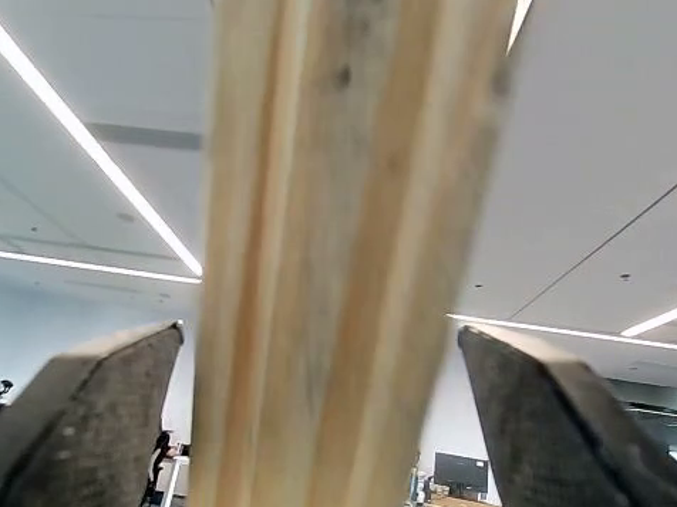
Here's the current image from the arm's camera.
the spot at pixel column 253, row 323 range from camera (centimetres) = 8
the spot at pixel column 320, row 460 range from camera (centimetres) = 8
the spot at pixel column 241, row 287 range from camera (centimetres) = 8
